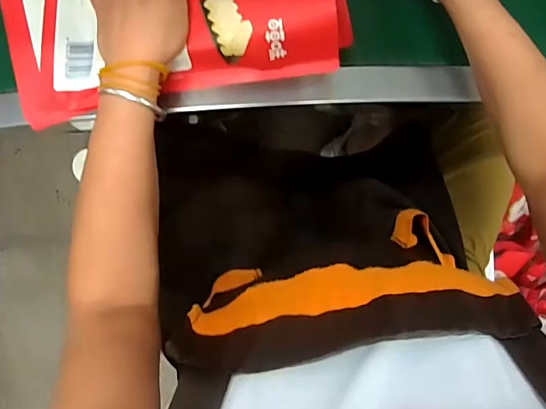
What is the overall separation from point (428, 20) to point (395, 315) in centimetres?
33.2

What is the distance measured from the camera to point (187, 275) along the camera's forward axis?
1.605 ft

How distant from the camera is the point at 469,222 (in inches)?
22.81

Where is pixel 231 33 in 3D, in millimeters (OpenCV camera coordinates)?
(-36, -149, 396)

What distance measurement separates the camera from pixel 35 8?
40.7 centimetres

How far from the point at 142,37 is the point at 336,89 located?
20.9 centimetres

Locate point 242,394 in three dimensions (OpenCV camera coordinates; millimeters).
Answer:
(-16, 105, 248)

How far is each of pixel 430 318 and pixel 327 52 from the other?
9.96 inches

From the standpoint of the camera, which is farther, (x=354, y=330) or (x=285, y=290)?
(x=285, y=290)

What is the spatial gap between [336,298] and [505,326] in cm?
10.4

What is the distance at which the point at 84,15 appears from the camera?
428 mm

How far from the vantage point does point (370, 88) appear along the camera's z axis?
1.580 feet

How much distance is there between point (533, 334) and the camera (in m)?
0.22

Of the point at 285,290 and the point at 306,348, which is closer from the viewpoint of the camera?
the point at 306,348

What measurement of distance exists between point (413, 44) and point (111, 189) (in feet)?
1.09

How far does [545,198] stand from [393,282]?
162mm

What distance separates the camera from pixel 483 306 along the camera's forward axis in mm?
252

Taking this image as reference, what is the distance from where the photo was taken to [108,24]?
382 millimetres

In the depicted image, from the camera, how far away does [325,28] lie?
1.284 feet

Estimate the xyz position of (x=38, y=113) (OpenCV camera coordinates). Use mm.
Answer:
(-230, -87, 423)
